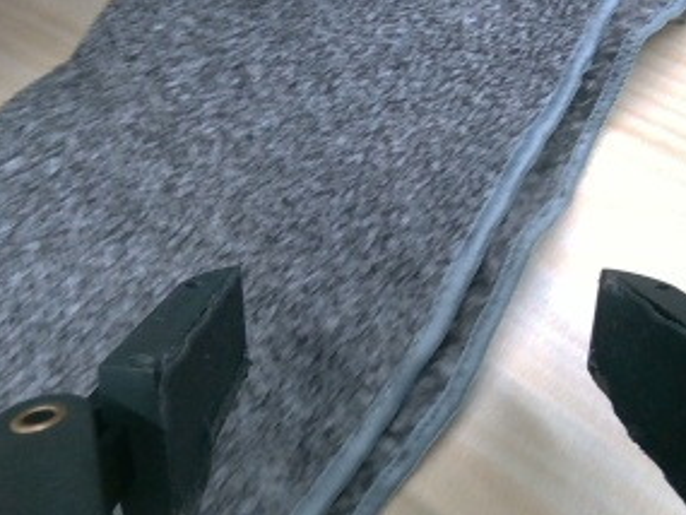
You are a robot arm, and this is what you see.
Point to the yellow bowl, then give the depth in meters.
I can't answer that: there isn't a yellow bowl in the photo.
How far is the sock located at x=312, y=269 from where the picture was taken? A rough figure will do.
This photo doesn't show any sock.
Is point x=552, y=314 more distant from the camera than 0.3 meters? Yes or no?
no
Find the towel and give the pixel.
x=282, y=133
